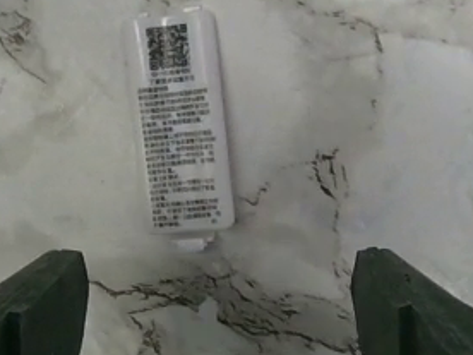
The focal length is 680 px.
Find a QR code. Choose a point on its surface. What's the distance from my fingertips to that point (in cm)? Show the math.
Where the fingertips would meet: at (218, 265), depth ≈ 14.9 cm
QR code: at (167, 43), depth ≈ 17.1 cm
Ahead = object depth - fingertip depth = 17.1 - 14.9 = 2.2 cm
Right of the fingertips ≈ -1.4 cm
Down from the fingertips ≈ -5.3 cm
Total distance = sqrt(ahead^2 + right^2 + down^2) = sqrt(2.2^2 + (-1.4)^2 + (-5.3)^2) = 5.9 cm
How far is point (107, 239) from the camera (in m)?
0.19
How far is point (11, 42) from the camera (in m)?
0.18
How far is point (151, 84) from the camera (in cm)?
17.4
